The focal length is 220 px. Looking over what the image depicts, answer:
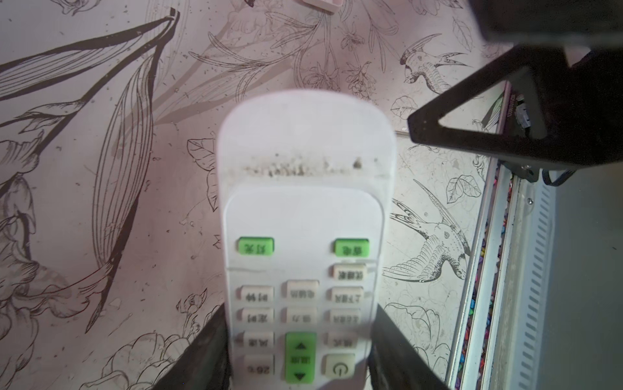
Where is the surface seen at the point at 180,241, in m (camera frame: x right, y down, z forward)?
(-0.102, 0.041, 0.188)

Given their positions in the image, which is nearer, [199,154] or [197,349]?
[197,349]

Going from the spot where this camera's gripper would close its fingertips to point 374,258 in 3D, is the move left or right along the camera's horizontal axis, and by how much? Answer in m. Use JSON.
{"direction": "right", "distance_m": 0.025}

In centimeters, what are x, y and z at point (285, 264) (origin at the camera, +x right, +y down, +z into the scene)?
(-0.4, 2.2, 7.0)

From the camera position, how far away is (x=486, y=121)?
0.335m

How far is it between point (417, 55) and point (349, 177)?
34.7 centimetres

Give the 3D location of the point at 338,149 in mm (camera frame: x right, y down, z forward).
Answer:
(11, -11, 62)

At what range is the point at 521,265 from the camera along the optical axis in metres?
0.299

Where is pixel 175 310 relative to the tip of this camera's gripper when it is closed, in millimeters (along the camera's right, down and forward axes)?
(-100, 41, 85)

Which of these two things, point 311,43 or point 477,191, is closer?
point 311,43

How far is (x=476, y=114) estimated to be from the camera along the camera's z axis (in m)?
0.331

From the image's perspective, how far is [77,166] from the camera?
0.578 feet

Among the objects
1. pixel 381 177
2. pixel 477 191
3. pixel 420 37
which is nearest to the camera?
pixel 381 177

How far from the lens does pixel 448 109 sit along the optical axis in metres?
0.119

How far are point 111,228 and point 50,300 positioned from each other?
57mm

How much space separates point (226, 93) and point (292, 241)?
201mm

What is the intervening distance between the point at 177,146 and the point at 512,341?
0.439 m

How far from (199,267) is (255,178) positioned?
159 millimetres

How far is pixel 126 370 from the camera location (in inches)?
6.44

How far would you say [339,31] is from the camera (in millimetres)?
280

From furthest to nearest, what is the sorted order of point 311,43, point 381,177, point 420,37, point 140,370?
point 420,37, point 311,43, point 140,370, point 381,177

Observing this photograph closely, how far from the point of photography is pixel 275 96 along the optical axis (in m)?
0.061

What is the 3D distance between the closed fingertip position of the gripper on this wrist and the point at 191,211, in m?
0.142

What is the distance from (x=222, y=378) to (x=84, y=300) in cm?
15.9

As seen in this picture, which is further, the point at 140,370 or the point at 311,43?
the point at 311,43

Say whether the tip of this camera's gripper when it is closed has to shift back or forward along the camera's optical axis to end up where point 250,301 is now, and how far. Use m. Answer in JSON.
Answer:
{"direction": "back", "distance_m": 0.020}

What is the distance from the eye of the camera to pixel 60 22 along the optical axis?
190 millimetres
